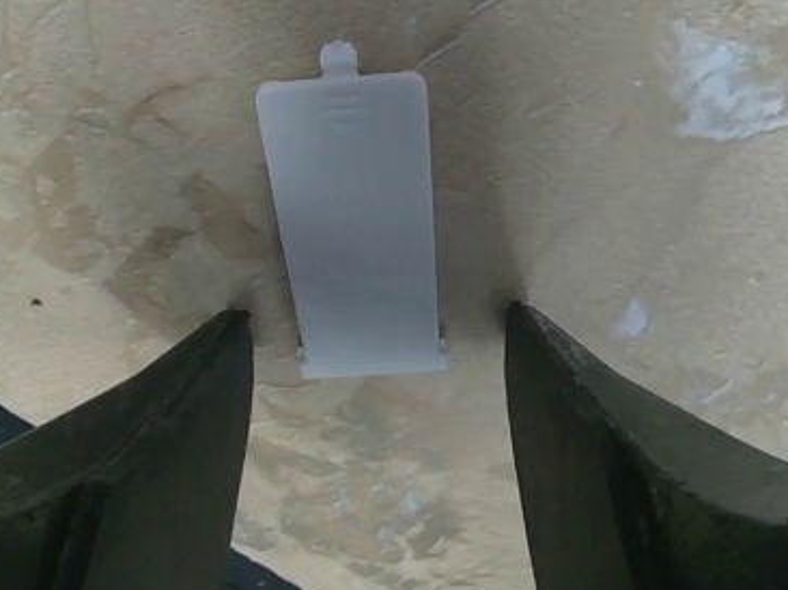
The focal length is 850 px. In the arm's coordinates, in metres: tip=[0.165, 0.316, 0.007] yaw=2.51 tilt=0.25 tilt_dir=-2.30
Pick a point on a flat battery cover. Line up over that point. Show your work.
Flat battery cover: at (352, 218)
Going straight down, the gripper lands at: (372, 321)
Gap right in the picture ≈ -0.004 m
Gap up in the picture ≈ 0.023 m
Picture right, in the arm's axes = (cos(yaw), sin(yaw)) = (cos(2.51), sin(2.51)) = (-0.807, 0.590)
Picture up, in the arm's axes = (-sin(yaw), cos(yaw)) = (-0.590, -0.807)
Move = gap right × picture right + gap up × picture up = -0.004 × (-0.807, 0.590) + 0.023 × (-0.590, -0.807) = (-0.010, -0.021) m
Goal = tip + move = (0.165, 0.316) + (-0.010, -0.021) = (0.155, 0.295) m
Length of the move = √((-0.010)² + (-0.021)²) = 0.023 m
Lined up before moving (within 0.02 m)? 0.023 ≥ 0.02, so no
